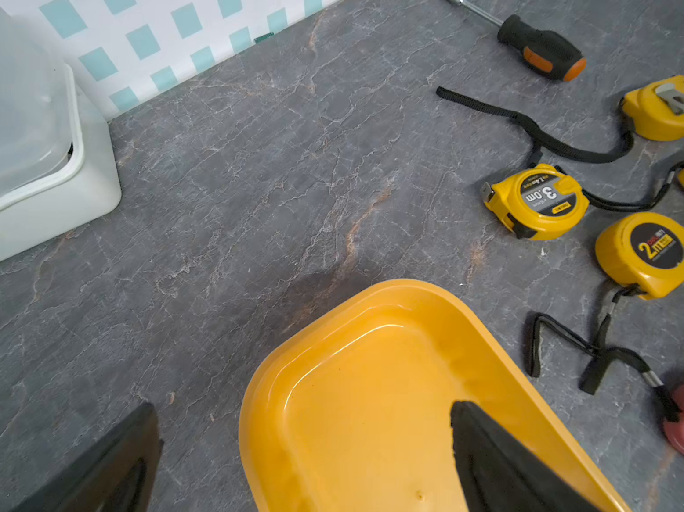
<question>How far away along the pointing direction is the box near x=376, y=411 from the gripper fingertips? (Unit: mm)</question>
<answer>88 millimetres</answer>
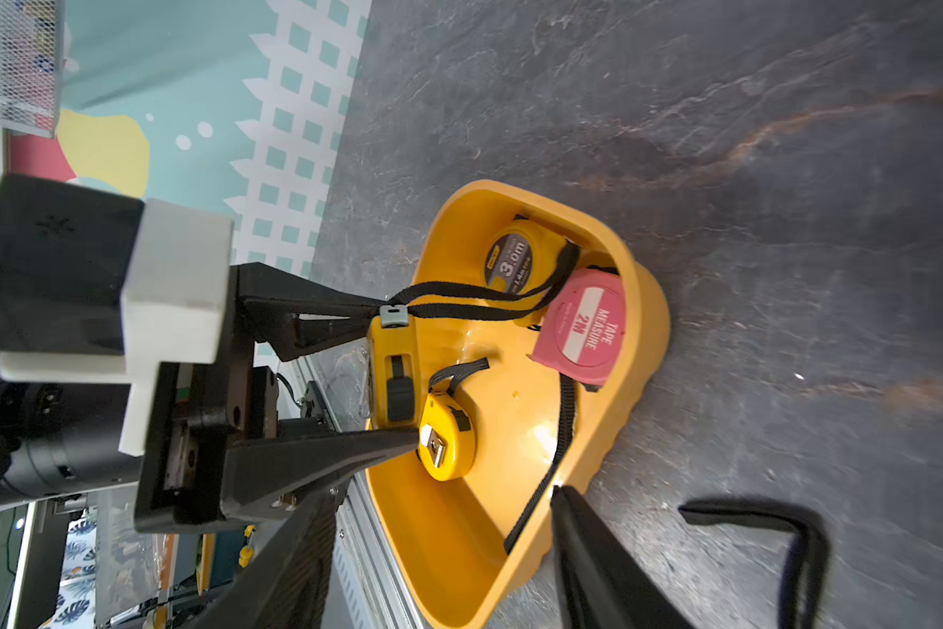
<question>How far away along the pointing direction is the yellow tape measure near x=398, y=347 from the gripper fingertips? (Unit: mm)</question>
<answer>81 millimetres</answer>
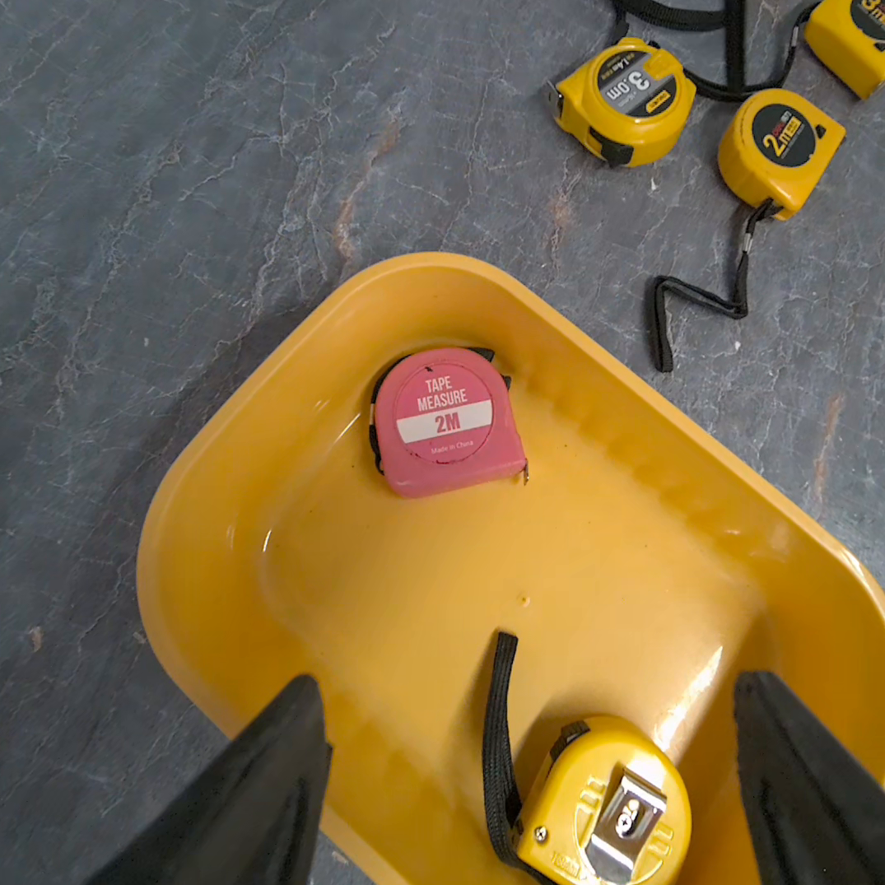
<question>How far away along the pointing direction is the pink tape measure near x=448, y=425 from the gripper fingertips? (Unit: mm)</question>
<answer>141 millimetres</answer>
